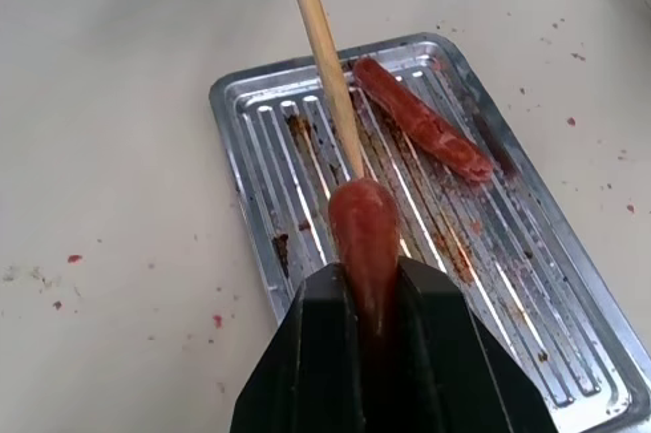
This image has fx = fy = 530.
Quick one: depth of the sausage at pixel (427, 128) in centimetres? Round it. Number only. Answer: 25
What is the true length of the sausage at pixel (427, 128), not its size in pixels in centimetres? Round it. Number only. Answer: 9
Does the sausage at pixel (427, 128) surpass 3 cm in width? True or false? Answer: False
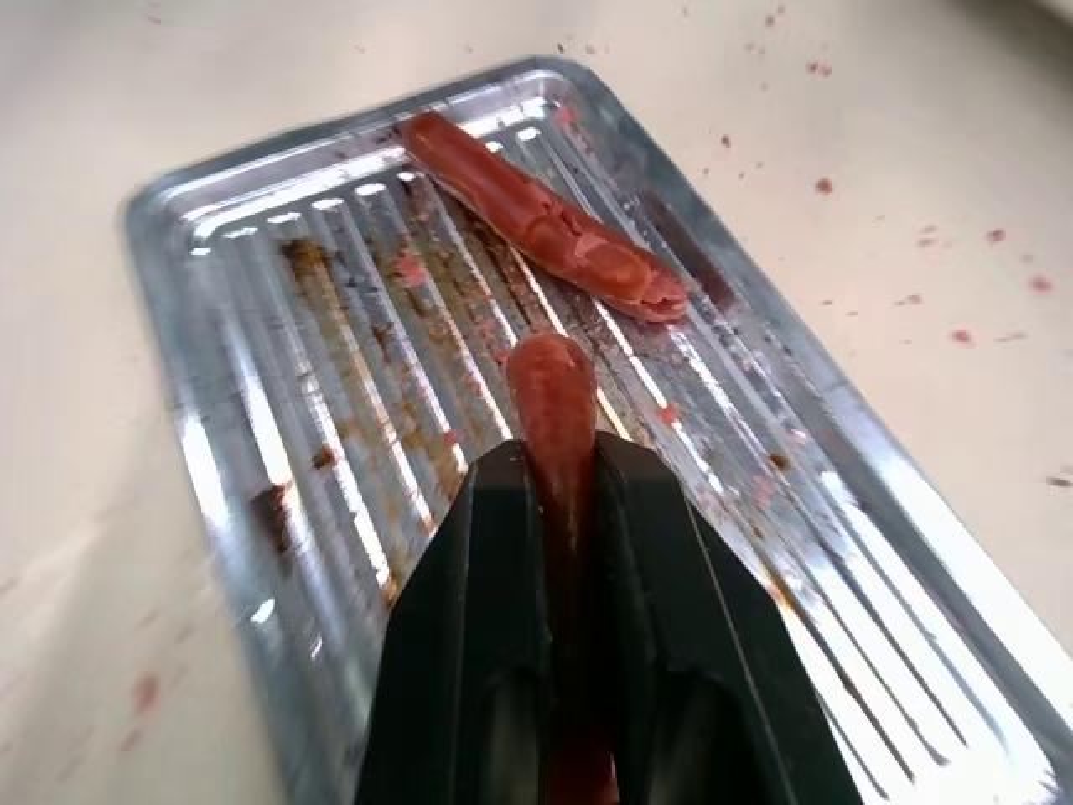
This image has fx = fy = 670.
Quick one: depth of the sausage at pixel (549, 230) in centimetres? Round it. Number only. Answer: 16
